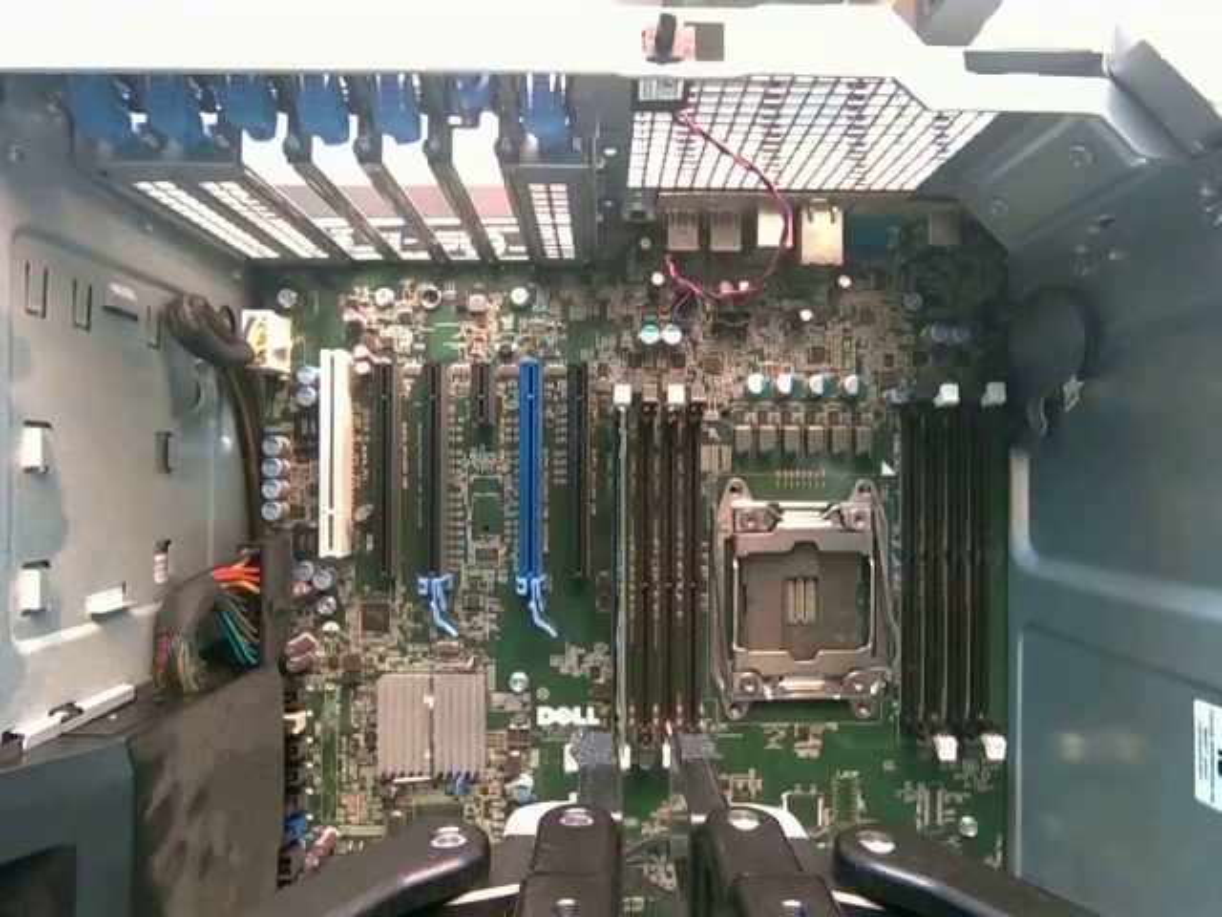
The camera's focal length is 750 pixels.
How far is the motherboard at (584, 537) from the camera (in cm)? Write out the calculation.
Actual size ≈ 30.8 cm
Opposite edges: (293, 537), (1005, 537)
Apparent size = 1005 - 293 = 712 px
Distance = focal length · actual size / apparent size = 750 · 30.8 / 712 = 32.4 cm
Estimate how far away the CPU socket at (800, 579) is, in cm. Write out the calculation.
Actual size ≈ 8.4 cm
Opposite edges: (800, 503), (800, 700)
Apparent size = 700 - 503 = 197 px
Distance = focal length · actual size / apparent size = 750 · 8.4 / 197 = 32.0 cm
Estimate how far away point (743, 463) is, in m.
0.325
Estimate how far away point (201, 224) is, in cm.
26.7
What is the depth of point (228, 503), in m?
0.306
